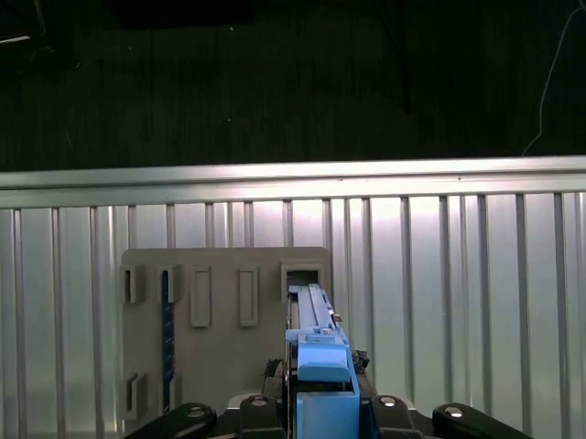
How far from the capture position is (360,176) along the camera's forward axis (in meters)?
0.367

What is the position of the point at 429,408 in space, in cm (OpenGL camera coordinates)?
(14.0, -18.9, -36.7)

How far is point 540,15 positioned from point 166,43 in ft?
4.099

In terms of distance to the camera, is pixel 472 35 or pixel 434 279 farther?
pixel 472 35

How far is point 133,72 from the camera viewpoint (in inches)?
46.67

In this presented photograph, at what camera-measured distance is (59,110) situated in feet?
3.878

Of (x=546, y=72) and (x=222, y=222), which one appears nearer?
(x=222, y=222)

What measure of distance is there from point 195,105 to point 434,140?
79.5cm

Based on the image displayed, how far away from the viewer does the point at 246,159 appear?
1.187 metres

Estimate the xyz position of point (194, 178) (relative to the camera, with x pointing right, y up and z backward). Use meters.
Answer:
(-0.100, 0.045, -0.366)

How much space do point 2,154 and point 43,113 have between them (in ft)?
0.620

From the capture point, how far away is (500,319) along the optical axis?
367 millimetres

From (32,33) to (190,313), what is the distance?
1.220m

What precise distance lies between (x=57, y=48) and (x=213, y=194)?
44.72 inches

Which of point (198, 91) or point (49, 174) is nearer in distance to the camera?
point (49, 174)

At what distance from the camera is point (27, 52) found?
117.7cm

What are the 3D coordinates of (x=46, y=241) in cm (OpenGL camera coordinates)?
(-25.3, -1.9, -36.7)

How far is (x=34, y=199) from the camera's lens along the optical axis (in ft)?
1.200

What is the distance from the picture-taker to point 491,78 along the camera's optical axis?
119.2cm

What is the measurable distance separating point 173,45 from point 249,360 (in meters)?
1.157

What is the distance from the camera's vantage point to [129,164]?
1184mm
